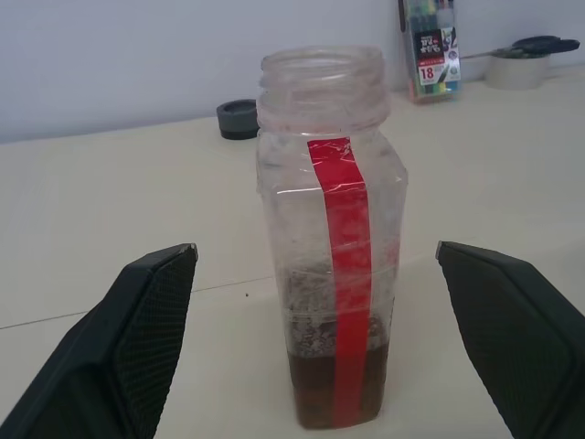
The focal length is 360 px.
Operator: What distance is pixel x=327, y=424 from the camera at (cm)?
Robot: 17 centimeters
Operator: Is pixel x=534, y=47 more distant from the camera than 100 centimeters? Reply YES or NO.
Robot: NO
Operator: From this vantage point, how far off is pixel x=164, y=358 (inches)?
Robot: 3 inches
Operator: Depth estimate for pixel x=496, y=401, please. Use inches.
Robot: 3 inches
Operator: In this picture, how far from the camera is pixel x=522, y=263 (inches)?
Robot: 3 inches
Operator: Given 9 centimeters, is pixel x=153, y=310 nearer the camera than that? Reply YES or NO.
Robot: YES
